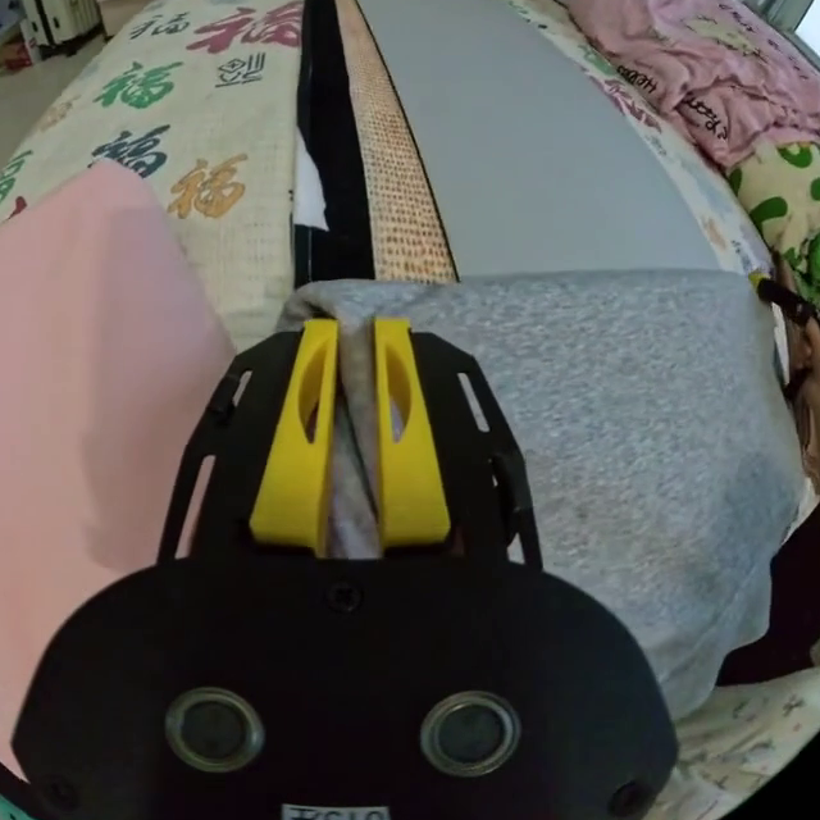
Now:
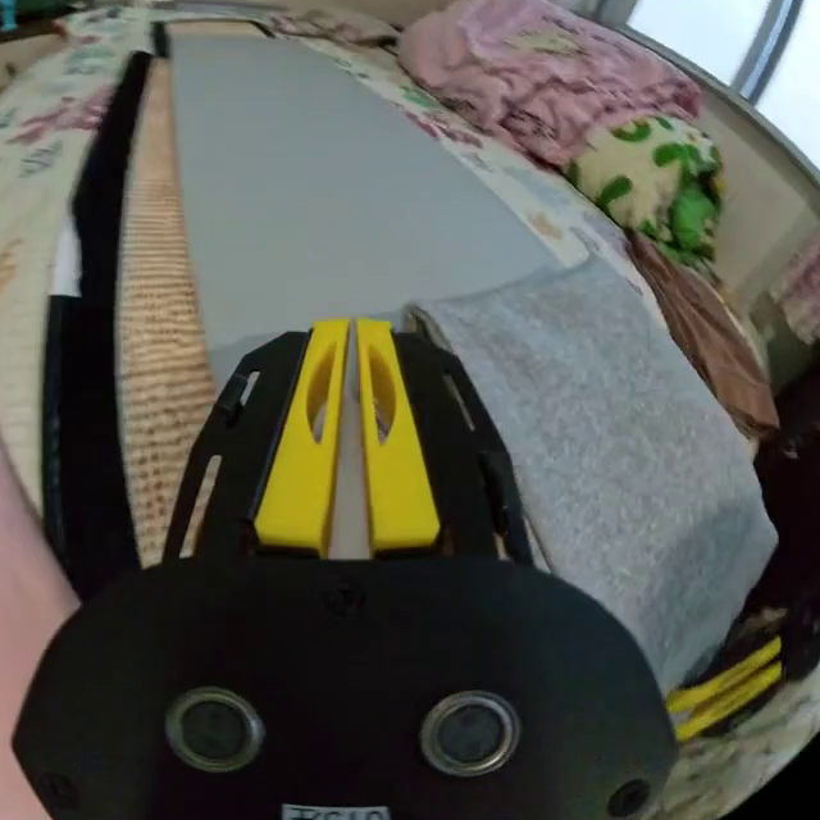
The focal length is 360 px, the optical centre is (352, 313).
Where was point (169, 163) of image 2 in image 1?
[389, 97]
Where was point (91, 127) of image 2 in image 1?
[291, 42]
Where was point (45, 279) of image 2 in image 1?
[287, 205]
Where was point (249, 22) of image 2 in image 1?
out of view
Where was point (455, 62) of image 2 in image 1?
[634, 32]
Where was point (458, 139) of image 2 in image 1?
[640, 117]
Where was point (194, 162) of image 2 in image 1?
[417, 101]
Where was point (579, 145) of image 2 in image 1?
[746, 152]
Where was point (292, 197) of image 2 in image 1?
[519, 160]
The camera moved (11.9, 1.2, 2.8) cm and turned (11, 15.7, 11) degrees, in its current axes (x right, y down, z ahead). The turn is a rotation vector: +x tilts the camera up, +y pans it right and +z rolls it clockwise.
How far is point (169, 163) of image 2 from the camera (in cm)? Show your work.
Same point in image 1: (389, 97)
Lens distortion: too large to triangulate
Depth ≈ 39.7 cm
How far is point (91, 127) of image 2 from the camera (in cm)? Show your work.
Same point in image 1: (291, 42)
Lens distortion: too large to triangulate
Depth ≈ 40.0 cm
